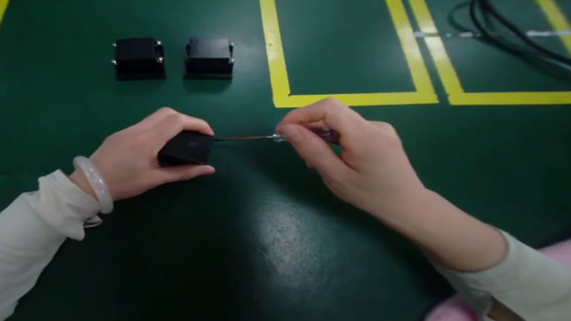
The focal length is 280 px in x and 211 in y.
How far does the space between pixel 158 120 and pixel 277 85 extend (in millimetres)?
168

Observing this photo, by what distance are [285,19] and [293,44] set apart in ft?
0.39

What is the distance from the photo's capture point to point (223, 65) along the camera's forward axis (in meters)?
0.32

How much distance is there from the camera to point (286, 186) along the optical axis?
11.90 inches

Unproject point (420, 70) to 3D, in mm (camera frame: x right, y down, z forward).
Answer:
(158, -148, 395)

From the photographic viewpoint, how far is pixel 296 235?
306mm

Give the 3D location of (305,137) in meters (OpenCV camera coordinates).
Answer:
(0.011, -0.020, 0.196)

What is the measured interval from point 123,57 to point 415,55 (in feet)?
1.18

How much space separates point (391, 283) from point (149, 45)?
400 mm

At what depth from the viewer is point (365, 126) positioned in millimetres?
190

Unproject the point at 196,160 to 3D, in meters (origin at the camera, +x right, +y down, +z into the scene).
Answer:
(-0.081, 0.001, 0.252)

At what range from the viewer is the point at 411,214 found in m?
0.22

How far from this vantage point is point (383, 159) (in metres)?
0.20

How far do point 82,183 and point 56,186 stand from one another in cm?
2.1

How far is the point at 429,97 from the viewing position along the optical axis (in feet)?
1.25

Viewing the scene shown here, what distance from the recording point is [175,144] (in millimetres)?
233

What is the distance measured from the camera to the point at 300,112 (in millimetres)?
193
